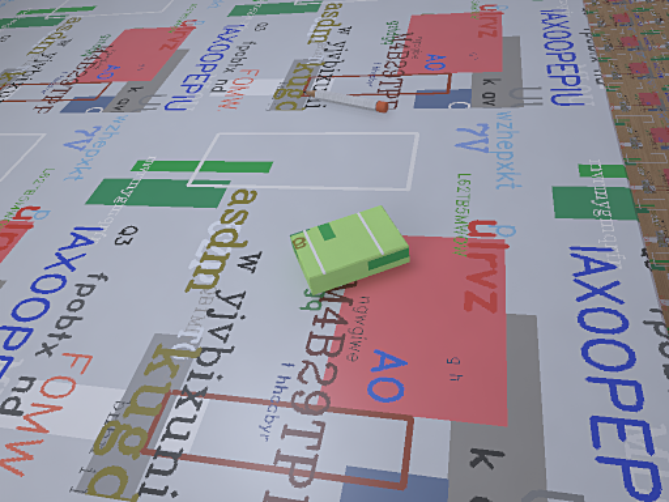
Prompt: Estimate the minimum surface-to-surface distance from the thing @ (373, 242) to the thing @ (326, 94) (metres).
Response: 0.136

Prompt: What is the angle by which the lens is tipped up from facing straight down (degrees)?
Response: 46

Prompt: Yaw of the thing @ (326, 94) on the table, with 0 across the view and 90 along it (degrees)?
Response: 31

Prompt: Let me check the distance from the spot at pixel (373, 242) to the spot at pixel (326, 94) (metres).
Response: 0.206

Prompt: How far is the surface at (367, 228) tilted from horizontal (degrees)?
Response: 0

